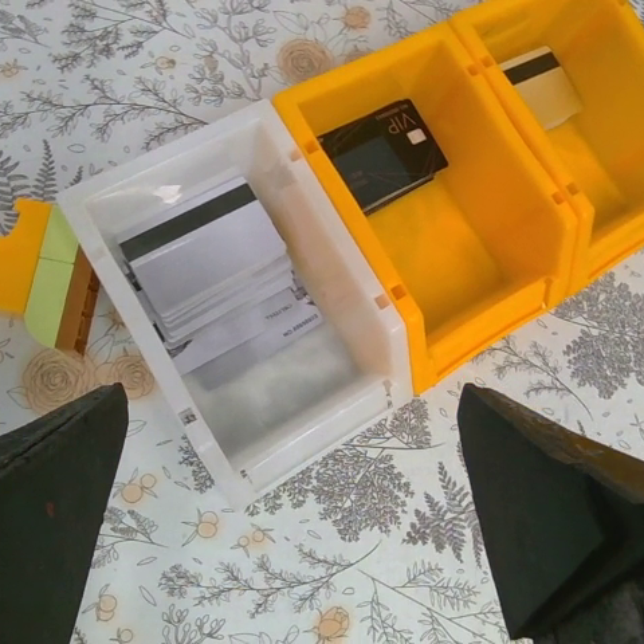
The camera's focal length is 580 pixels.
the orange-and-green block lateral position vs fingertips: 14.5 centimetres to the left
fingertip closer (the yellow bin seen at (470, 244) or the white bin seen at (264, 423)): The white bin
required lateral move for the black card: Right
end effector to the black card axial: 24.4 centimetres
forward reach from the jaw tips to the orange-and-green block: 13.7 centimetres
